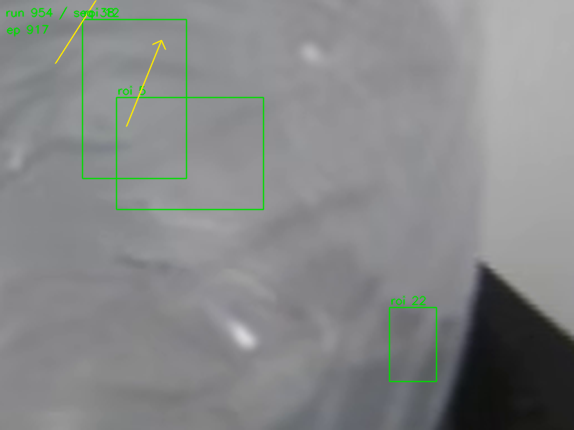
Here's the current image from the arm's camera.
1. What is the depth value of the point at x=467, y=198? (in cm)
27.6
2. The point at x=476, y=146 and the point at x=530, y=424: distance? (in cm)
20.3
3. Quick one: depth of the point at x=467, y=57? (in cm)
31.7
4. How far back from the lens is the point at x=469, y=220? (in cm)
27.1
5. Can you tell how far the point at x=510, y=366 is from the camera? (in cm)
9.5
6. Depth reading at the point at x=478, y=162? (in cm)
28.5
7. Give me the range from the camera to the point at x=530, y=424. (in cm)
9.1
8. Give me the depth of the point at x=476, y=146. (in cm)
28.9
